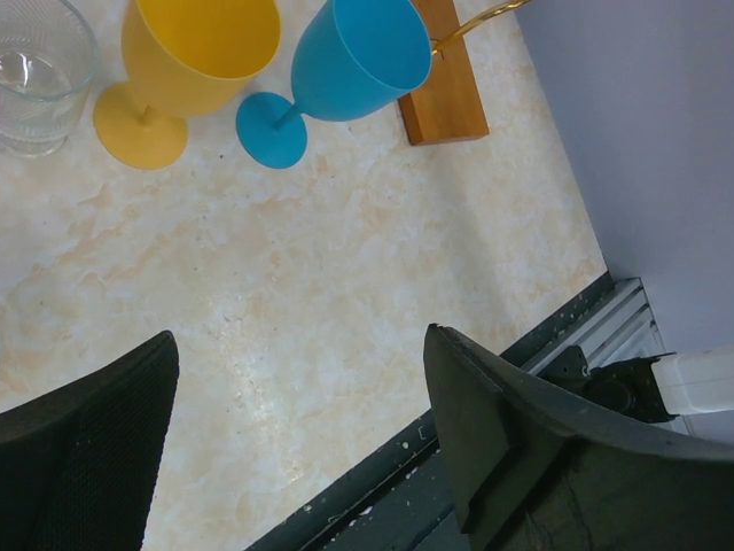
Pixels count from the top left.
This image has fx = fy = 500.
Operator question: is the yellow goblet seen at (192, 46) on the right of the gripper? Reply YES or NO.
NO
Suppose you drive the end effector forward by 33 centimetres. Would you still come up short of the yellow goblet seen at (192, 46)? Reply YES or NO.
NO
